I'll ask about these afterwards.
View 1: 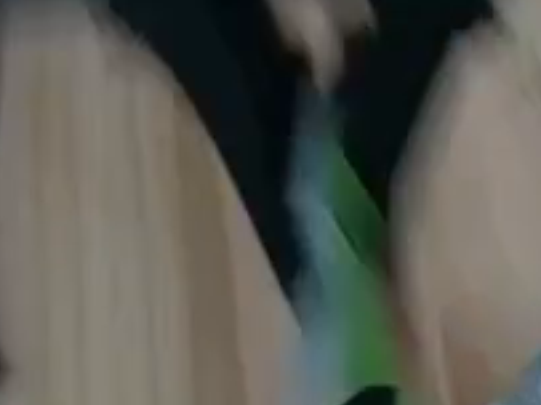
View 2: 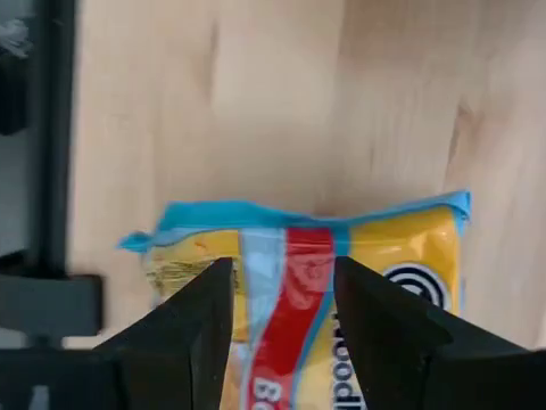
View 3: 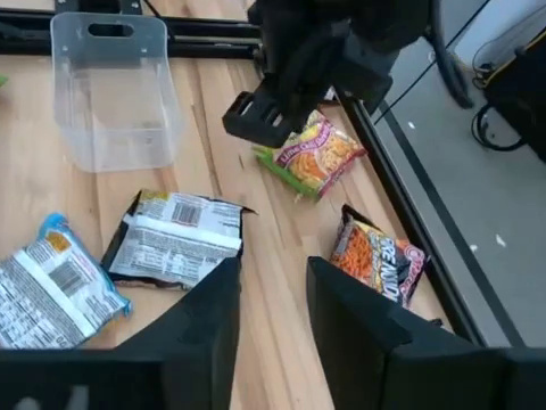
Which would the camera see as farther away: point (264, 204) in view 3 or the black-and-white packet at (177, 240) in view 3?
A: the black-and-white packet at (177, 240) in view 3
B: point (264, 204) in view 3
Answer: B
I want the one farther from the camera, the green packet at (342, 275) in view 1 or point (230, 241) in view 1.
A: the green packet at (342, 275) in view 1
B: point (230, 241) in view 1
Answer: B
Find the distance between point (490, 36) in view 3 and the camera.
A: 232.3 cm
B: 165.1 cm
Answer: A
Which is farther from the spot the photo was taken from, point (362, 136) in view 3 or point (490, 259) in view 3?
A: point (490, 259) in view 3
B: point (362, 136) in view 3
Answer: A
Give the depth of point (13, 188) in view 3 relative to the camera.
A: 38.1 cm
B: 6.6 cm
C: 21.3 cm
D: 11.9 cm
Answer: A
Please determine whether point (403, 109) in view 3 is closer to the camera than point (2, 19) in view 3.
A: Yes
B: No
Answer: B
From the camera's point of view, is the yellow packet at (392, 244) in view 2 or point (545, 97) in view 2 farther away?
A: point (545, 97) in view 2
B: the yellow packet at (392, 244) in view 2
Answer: A
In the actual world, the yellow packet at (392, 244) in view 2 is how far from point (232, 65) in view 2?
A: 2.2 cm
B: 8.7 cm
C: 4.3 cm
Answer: B
